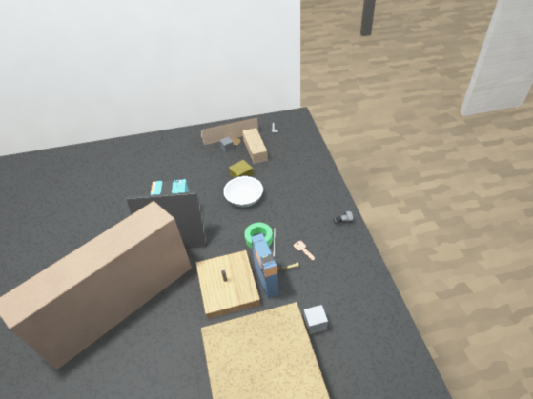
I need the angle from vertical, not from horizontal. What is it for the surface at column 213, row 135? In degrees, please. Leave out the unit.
0
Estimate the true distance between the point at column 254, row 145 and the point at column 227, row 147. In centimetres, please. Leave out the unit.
6.6
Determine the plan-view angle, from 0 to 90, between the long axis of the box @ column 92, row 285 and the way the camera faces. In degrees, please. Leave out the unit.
50
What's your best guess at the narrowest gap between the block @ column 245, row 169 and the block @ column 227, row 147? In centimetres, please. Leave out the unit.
6.7
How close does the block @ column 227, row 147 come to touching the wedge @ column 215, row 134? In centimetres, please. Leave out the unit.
1.8
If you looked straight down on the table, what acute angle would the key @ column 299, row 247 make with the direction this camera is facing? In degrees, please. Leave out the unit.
32
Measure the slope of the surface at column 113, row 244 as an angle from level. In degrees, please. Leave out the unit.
0
